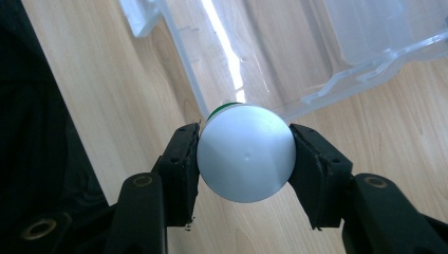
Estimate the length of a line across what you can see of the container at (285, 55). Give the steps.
Real size ≈ 33.0 cm
Edges: (182, 60), (429, 60)
Apparent size = 429 - 182 = 247 px
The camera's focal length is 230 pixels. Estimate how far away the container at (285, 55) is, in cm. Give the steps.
Distance from the camera = focal length × real size / apparent size = 230 × 33.0 / 247 = 30.7 cm
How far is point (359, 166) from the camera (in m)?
0.301
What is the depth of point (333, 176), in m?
0.069
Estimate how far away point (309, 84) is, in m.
0.294
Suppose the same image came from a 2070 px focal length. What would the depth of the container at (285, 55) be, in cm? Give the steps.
Distance from the camera = focal length × real size / apparent size = 2070 × 33.0 / 247 = 276.6 cm
